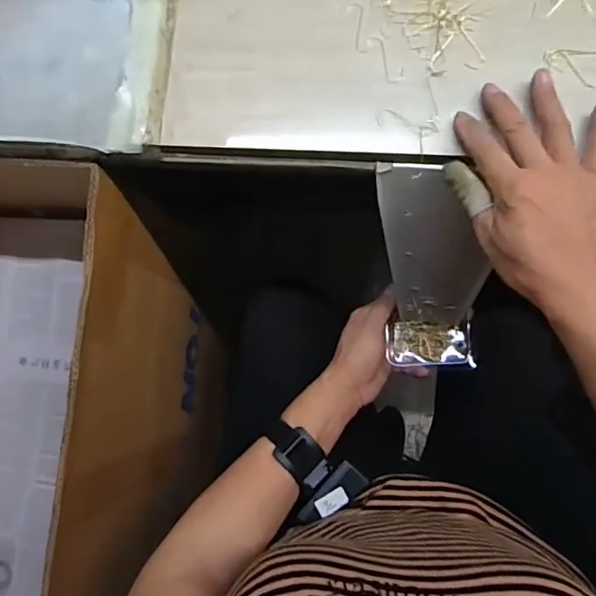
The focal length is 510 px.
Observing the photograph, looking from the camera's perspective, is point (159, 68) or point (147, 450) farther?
point (147, 450)

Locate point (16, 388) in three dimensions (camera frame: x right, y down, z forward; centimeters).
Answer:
(-34.6, 11.1, 63.0)

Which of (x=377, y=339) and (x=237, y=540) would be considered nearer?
(x=237, y=540)

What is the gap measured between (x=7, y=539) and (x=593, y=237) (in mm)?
673

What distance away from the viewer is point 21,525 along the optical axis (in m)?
0.60

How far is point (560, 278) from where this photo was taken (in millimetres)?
325

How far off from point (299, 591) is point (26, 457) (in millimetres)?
464

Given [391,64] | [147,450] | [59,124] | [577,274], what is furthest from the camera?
[147,450]

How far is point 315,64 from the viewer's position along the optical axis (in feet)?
1.35

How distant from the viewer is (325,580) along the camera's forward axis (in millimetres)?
298

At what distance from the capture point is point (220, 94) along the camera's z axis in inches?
16.68

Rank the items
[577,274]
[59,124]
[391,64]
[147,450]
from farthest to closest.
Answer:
[147,450] > [59,124] > [391,64] > [577,274]

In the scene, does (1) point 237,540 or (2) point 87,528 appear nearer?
(1) point 237,540

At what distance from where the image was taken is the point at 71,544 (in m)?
0.44

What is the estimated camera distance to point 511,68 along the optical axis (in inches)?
14.98

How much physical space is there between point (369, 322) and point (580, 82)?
0.839ft

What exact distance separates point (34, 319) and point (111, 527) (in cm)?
27.3

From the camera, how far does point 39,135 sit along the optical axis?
0.45 m

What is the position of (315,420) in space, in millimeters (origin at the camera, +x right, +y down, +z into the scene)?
(16, 111, 464)

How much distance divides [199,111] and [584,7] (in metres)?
0.30

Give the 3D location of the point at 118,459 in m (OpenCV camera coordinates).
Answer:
(-0.182, 0.164, 0.517)

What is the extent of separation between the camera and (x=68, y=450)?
16.84 inches

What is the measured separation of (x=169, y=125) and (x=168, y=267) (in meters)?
0.23
